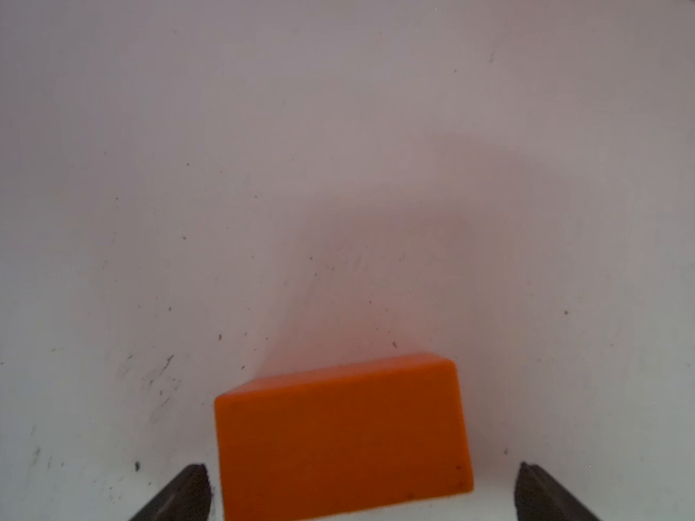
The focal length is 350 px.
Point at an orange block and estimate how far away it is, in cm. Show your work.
Pixel: (341, 439)
Edge pixels: (219, 459), (463, 420)
Span in the image = sqrt((463 - 219)^2 + (459 - 420)^2) = 247 px
Real span: about 5.9 cm
Depth = focal length * real span / span in the image = 350 * 5.9 / 247 = 8.4 cm
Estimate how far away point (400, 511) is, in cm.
11.1
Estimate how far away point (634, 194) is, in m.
0.121
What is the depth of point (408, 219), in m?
0.120
